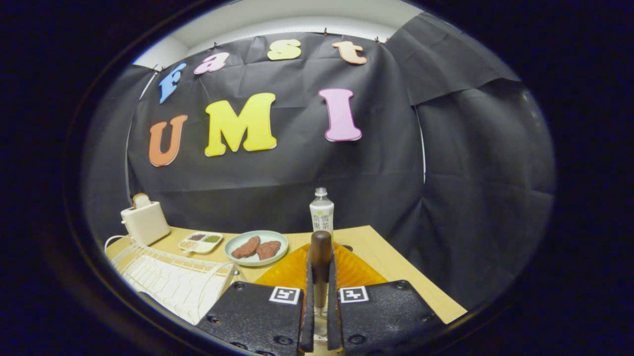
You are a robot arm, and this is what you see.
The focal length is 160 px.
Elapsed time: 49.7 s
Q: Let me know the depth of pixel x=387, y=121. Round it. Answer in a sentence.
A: From where the picture was taken, pixel x=387, y=121 is about 66 centimeters away.
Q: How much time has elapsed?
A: The elapsed time is 49.7 s.
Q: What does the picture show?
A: A fisheye view shows a gripper over a wooden table with a bottle, a dish of brown food and a white rack, in front of a black curtain with colorful letters.
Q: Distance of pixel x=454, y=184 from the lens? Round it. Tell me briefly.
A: Pixel x=454, y=184 lies at roughly 50 centimeters from the camera.
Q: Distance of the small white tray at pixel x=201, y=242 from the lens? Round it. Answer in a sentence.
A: The small white tray at pixel x=201, y=242 is at a depth of 42 centimeters.
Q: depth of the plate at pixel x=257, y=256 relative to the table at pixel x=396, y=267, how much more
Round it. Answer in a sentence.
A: The depth of the plate at pixel x=257, y=256 exceeds that of the table at pixel x=396, y=267 by 10 centimeters.
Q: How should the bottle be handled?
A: Grip it gently around the body and keep it upright so it doesn't tip over.
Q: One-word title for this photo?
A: Tabletop
